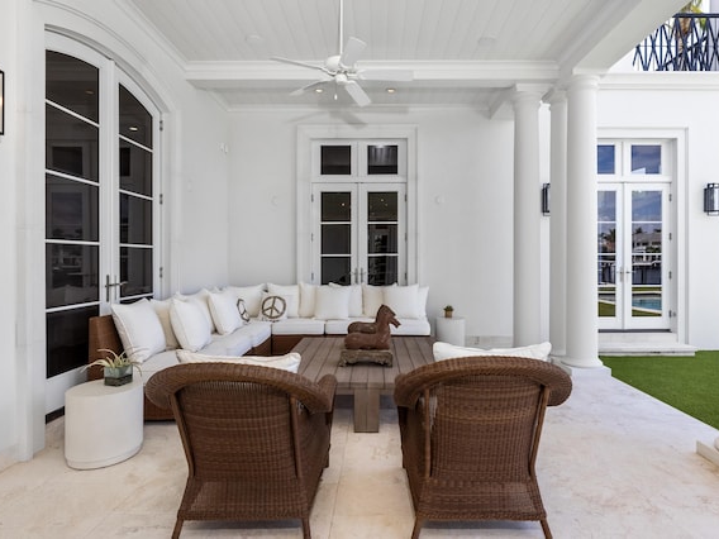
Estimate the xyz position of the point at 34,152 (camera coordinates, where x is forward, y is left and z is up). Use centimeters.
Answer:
(283, 209, 75)

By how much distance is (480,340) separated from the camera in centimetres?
642

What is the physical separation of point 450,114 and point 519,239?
7.19 feet

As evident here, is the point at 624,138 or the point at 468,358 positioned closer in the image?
the point at 468,358

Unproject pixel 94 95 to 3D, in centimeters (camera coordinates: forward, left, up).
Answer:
(356, 214, 140)

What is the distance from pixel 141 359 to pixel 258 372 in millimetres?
2050

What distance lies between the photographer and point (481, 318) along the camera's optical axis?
641cm

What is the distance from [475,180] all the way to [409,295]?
79.0 inches

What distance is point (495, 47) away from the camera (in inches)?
186

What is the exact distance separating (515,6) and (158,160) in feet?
12.1

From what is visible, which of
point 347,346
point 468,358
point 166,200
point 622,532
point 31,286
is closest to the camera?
point 468,358

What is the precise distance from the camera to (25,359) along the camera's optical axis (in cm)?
275

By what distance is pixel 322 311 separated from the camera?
5607 mm

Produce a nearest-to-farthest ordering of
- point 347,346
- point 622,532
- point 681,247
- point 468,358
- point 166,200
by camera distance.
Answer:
point 468,358 < point 622,532 < point 347,346 < point 166,200 < point 681,247

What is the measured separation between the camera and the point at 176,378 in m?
1.72

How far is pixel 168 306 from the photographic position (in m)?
3.92

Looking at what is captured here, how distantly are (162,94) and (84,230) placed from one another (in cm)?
182

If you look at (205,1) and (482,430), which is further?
(205,1)

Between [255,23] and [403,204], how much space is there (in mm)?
3115

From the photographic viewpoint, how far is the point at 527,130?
17.4ft

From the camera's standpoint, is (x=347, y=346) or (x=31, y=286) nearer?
(x=31, y=286)

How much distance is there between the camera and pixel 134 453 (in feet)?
9.22

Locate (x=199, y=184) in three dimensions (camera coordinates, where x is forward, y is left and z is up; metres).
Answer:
(5.41, 1.95, 1.04)
